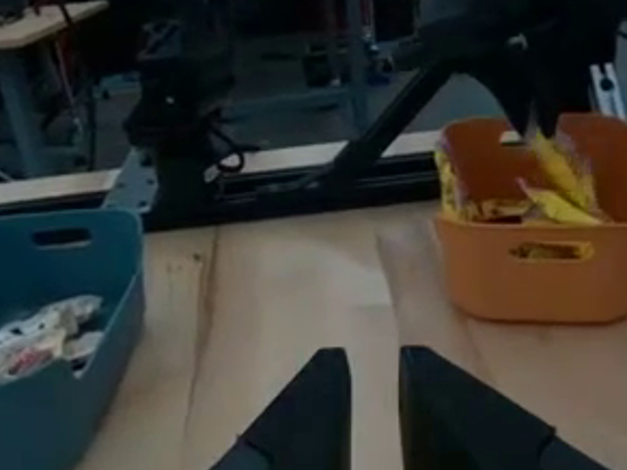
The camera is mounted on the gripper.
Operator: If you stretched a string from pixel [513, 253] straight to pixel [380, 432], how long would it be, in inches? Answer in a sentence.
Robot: From pixel [513, 253] to pixel [380, 432] it is 5.5 inches.
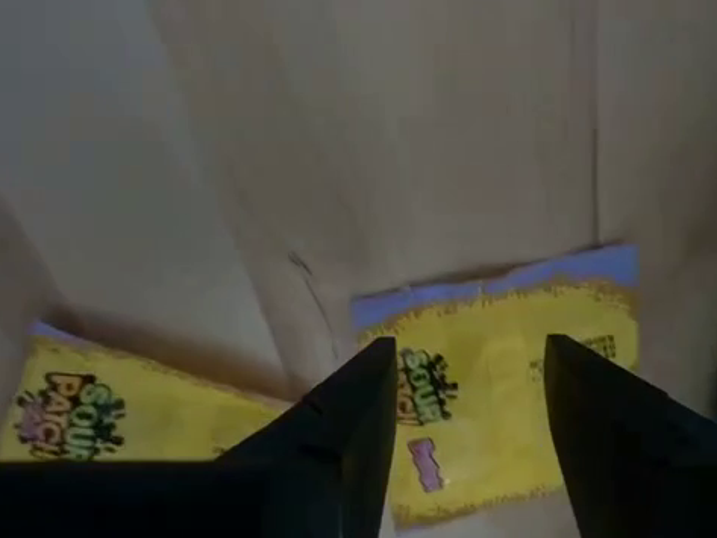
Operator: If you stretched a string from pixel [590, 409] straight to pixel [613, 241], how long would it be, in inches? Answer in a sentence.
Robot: From pixel [590, 409] to pixel [613, 241] it is 2.7 inches.
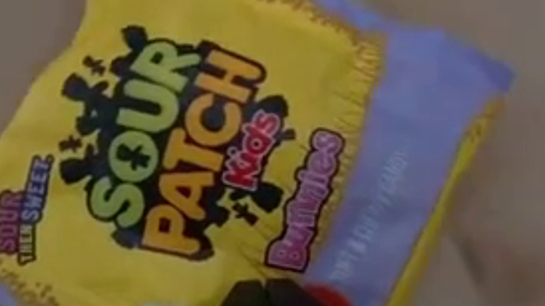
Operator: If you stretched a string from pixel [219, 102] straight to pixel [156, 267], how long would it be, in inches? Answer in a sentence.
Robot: From pixel [219, 102] to pixel [156, 267] it is 1.2 inches.
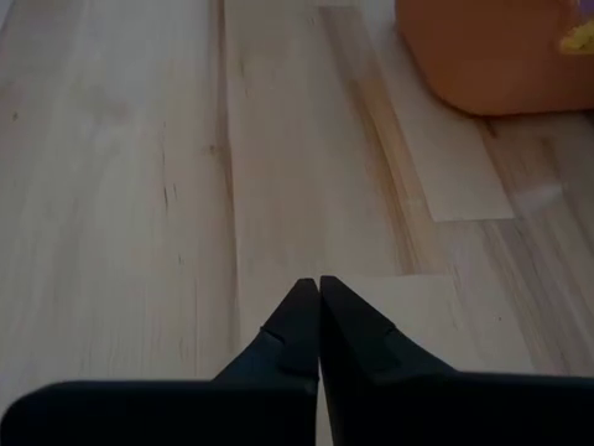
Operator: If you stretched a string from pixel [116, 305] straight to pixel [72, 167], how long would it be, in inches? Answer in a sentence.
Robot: From pixel [116, 305] to pixel [72, 167] it is 3.1 inches.
